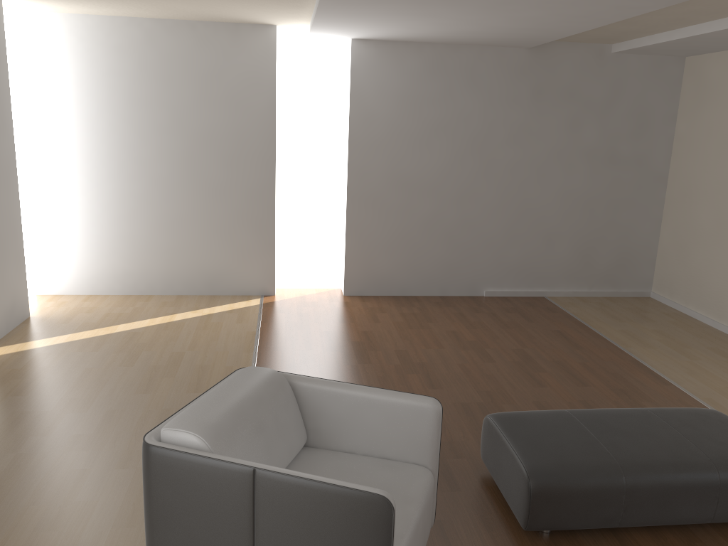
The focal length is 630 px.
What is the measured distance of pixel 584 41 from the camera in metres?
6.13

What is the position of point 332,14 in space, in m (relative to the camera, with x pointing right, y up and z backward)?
(-0.23, 1.91, -4.66)

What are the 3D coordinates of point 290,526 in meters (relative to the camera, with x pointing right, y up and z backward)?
(-0.23, -0.80, -1.99)

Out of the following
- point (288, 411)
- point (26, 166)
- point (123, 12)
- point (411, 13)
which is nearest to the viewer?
point (288, 411)

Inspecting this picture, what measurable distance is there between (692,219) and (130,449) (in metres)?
5.55

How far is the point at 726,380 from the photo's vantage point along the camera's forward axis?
15.2 ft

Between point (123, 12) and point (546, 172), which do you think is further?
point (546, 172)

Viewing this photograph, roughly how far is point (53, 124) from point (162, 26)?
1.34 meters

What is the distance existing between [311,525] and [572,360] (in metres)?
3.45

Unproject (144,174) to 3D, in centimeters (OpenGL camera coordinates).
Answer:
(-208, 94, -599)

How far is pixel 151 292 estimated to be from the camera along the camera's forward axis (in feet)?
20.5

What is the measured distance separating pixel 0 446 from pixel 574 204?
18.0 feet

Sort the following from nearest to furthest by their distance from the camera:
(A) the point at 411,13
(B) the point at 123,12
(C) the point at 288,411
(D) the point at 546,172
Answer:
(C) the point at 288,411 → (A) the point at 411,13 → (B) the point at 123,12 → (D) the point at 546,172

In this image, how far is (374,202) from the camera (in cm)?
633

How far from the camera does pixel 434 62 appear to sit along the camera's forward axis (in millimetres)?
6082

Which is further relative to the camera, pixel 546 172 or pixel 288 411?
pixel 546 172

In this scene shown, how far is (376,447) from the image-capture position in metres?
2.64

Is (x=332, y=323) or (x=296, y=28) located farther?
(x=296, y=28)

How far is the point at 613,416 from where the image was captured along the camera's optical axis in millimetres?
3165

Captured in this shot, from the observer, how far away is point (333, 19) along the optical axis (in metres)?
4.89

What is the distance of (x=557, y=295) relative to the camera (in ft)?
22.3

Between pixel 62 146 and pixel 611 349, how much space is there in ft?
17.1

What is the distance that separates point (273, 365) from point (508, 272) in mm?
3111
